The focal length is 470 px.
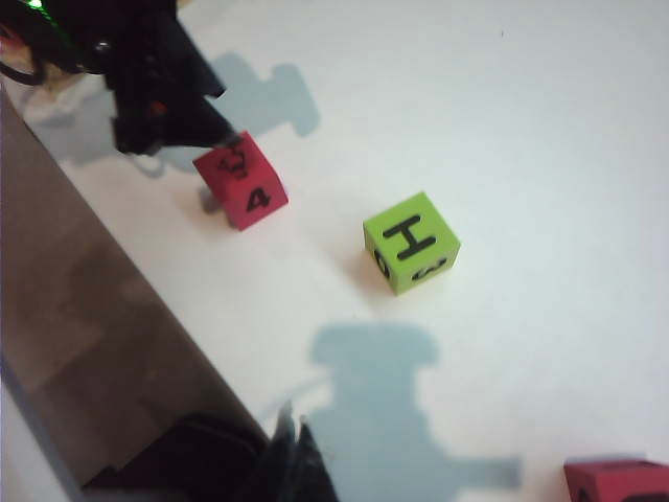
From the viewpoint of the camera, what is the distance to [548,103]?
424mm

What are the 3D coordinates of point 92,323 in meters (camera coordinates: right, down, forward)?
(-0.620, 0.185, 1.195)

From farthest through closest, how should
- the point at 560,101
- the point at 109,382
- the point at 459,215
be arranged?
1. the point at 109,382
2. the point at 560,101
3. the point at 459,215

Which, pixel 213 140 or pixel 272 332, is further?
pixel 272 332

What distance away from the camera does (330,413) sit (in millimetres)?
343

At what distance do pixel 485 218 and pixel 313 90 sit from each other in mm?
203

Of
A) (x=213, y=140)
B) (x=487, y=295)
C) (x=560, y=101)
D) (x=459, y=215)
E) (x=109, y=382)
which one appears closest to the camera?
(x=213, y=140)

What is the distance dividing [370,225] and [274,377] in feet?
0.441

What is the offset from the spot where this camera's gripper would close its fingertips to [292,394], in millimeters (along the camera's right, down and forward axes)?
(-27, 70, 255)

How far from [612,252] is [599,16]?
0.803 feet

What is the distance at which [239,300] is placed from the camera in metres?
0.382

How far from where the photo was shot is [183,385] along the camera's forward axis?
1118mm

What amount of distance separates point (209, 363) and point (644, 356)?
317 mm

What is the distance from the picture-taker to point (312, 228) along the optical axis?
1.313 ft

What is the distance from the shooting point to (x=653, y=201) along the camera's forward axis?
380 millimetres

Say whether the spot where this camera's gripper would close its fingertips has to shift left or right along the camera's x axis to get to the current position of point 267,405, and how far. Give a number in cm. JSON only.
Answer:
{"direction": "left", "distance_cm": 4.5}

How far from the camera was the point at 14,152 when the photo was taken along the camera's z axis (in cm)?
142.3

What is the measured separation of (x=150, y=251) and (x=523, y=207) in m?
0.314

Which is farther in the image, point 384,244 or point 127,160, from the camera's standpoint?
point 127,160

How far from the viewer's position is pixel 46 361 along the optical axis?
1.172 metres

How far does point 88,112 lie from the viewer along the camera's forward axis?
1.542ft

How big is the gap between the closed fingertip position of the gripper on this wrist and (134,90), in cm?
20.4

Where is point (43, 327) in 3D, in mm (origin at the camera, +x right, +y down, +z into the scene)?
(-749, 198, 1204)

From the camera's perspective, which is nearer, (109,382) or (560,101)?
(560,101)

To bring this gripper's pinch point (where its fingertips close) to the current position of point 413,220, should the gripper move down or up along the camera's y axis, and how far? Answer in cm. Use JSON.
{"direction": "up", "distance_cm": 5.8}

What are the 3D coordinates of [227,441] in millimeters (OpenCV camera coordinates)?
(-229, 389, 965)

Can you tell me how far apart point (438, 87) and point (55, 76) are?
1.222ft
